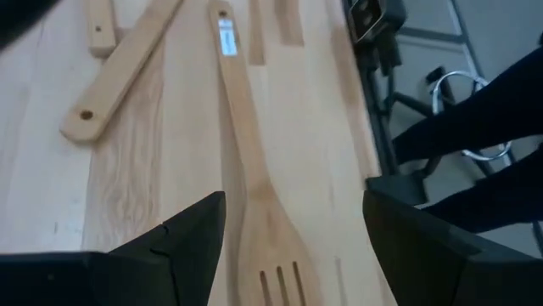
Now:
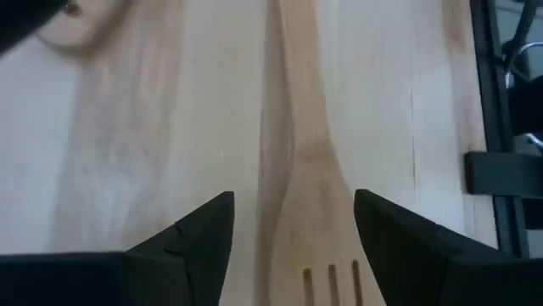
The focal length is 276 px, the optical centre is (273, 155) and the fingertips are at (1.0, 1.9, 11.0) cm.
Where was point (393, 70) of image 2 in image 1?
[309, 127]
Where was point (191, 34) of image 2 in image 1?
[168, 118]
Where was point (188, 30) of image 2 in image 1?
[166, 115]
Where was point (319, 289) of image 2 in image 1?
[271, 284]
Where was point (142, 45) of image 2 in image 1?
[135, 130]
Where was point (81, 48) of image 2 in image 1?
[94, 139]
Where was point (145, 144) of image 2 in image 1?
[141, 201]
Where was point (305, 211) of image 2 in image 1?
[258, 234]
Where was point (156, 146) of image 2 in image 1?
[149, 202]
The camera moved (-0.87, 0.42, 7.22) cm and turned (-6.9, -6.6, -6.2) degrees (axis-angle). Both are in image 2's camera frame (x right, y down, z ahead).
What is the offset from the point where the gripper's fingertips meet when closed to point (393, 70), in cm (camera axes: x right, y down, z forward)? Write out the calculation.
Match in image 1: (309, 127)
Lens distortion: small
With the camera's turn undone = (309, 127) rotated by (6.9, 6.6, 6.2) degrees = (348, 98)
Parallax in x = 348 - 393 = -45 px
Pixels from centre = 348 - 273 = 75 px
Depth = (focal length * move right - pixels from centre * move ahead) / parallax = (276 * (-0.87) - 75 * 7.22) / (-45) = (-240.12 - 541.5) / (-45) = -781.62 / (-45) = 17.4 cm
Right of the camera = (x - centre x) * depth / focal length = (393 - 273) * 17.4 / 276 = 7.6 cm
Down from the camera = (y - centre y) * depth / focal length = (70 - 155) * 17.4 / 276 = -5.4 cm
From the fingertips = (right, down, depth) - fingertips = (7.6, -5.4, 17.4) - (1.0, 1.9, 11.0) = (6.6, -7.3, 6.4) cm
Between the fingers? no
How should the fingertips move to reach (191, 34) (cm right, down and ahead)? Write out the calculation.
Match in image 1: (168, 118)
Lens distortion: small
With the camera's turn undone = (168, 118) rotated by (6.9, 6.6, 6.2) degrees = (207, 76)
Parallax in y = 76 - 34 = 42 px
Pixels from centre = 76 - 155 = -79 px
Depth = (focal length * move down - pixels from centre * move ahead) / parallax = (276 * 0.42 - (-79) * 7.22) / 42 = (115.92 - (-570.38)) / 42 = 686.3 / 42 = 16.3 cm
Right of the camera = (x - centre x) * depth / focal length = (191 - 273) * 16.3 / 276 = -4.8 cm
Down from the camera = (y - centre y) * depth / focal length = (34 - 155) * 16.3 / 276 = -7.1 cm
From the fingertips = (right, down, depth) - fingertips = (-4.8, -7.1, 16.3) - (1.0, 1.9, 11.0) = (-5.8, -9.0, 5.3) cm
Between the fingers? no
